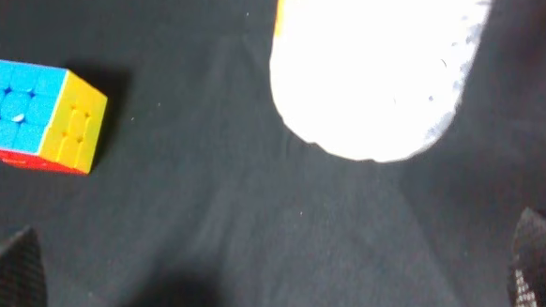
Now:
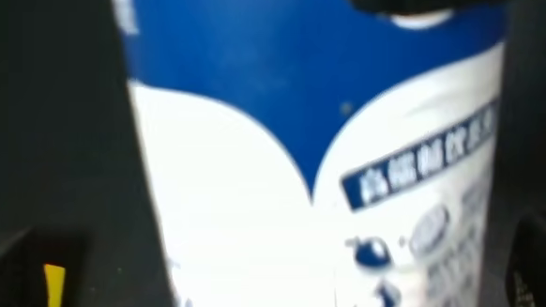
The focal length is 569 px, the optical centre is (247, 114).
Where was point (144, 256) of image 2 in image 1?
[185, 99]
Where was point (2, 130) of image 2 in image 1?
out of view
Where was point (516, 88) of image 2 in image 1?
out of view
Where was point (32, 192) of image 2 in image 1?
[85, 34]
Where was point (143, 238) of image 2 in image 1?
[185, 84]
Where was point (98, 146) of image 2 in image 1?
[151, 0]
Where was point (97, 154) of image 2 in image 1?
[149, 6]
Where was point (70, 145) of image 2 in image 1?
out of view
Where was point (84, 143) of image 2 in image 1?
out of view
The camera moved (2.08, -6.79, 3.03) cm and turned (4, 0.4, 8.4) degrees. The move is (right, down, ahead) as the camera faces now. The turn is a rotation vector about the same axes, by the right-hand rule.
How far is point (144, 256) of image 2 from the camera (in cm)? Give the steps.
In image 1: (185, 99)
Lens distortion: small
Without the rotation = (185, 99) rotated by (-4, -0.4, -8.4) degrees = (182, 148)
Parallax in y = 148 − 256 = -108 px
Pixels from centre = 148 − 114 = 34 px
Depth = (focal length × move down − pixels from centre × move ahead) ÷ parallax = (569 × (-6.79) − 34 × 3.03) ÷ (-108) = (-3863.51 − 103.02) ÷ (-108) = -3966.53 ÷ (-108) = 36.7 cm
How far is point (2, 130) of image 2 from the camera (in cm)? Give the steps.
In image 1: out of view, so can't triangulate
Depth ≈ 44.0 cm
